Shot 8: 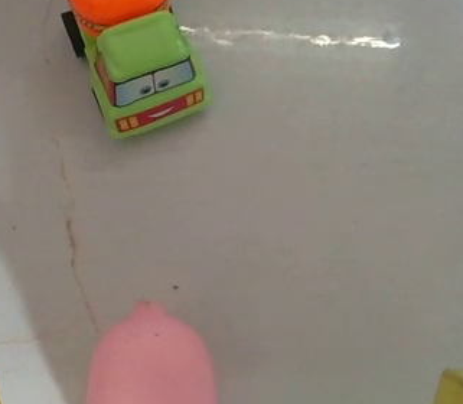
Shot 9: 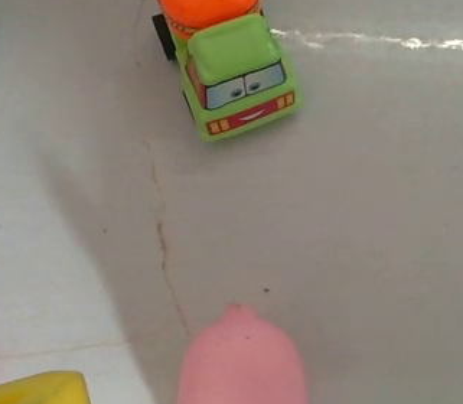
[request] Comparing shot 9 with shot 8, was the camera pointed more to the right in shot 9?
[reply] no
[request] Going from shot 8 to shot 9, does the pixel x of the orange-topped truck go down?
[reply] no
